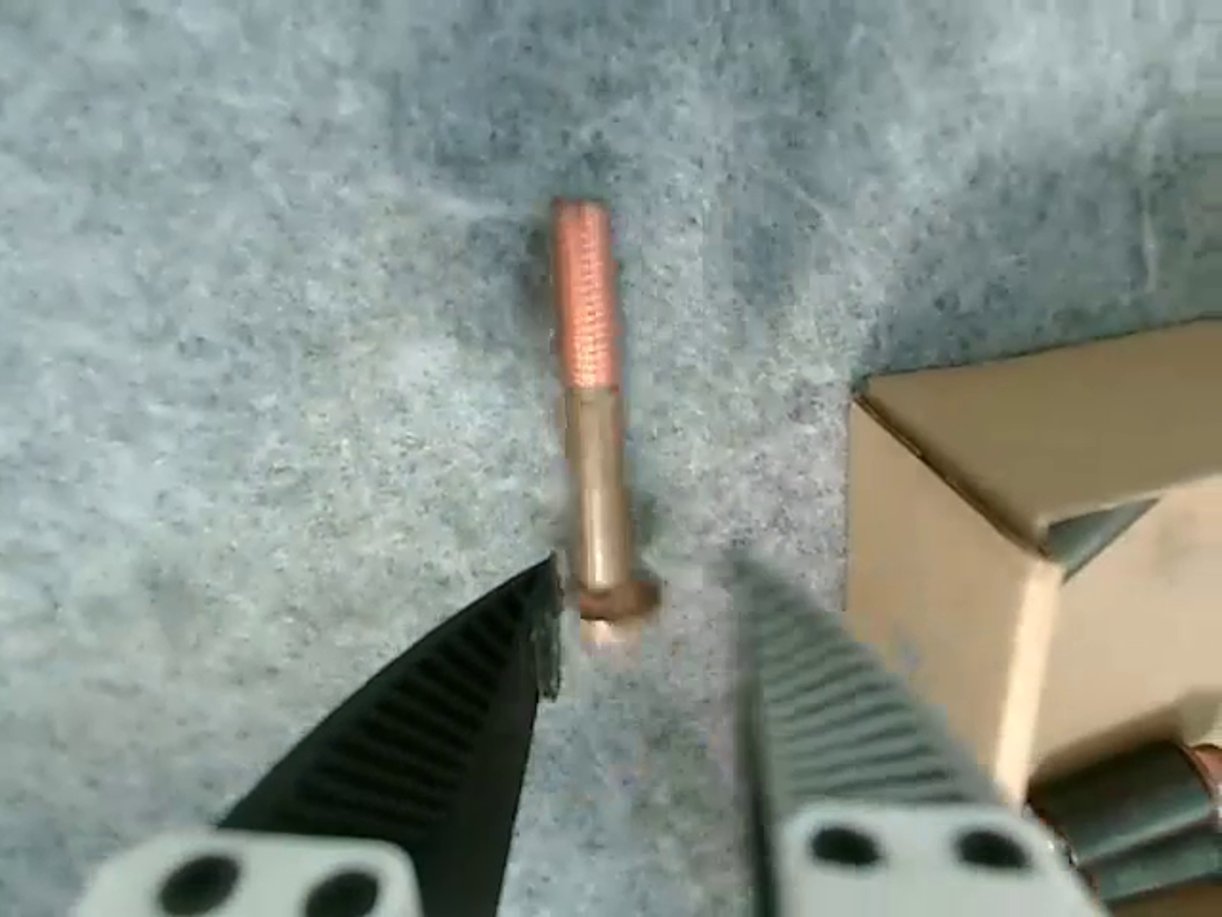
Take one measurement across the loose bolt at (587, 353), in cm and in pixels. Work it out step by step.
Physical size: about 7.4 cm
Endpoints: (568, 202), (621, 619)
Size in the image = sqrt((621 - 568)^2 + (619 - 202)^2) = 420 px
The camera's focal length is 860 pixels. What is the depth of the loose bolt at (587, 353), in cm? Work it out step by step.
Depth = focal length * physical size / size in the image = 860 * 7.4 / 420 = 15.2 cm
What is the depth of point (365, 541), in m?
0.152
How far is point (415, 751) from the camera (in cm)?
9.3
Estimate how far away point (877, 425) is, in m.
0.146
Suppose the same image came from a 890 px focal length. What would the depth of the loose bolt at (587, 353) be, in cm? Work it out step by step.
Depth = focal length * physical size / size in the image = 890 * 7.4 / 420 = 15.7 cm
